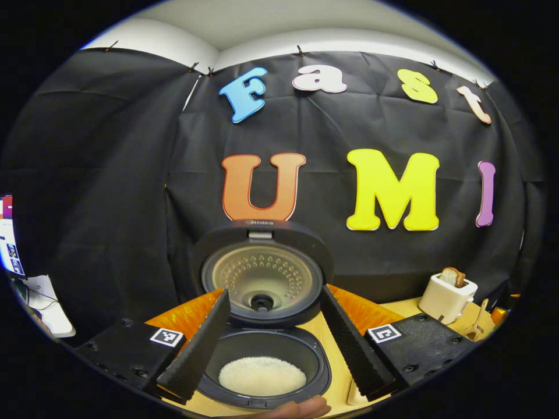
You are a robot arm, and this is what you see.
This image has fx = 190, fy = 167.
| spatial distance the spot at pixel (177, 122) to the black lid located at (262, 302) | 0.898 meters |
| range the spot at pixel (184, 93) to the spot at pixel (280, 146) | 0.666 meters |
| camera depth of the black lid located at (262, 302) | 0.277 meters |
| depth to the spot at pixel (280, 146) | 0.613 meters |
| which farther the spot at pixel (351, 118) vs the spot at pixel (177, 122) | The spot at pixel (177, 122) |
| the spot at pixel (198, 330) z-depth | 0.073 meters |
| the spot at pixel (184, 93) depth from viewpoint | 0.680 meters |
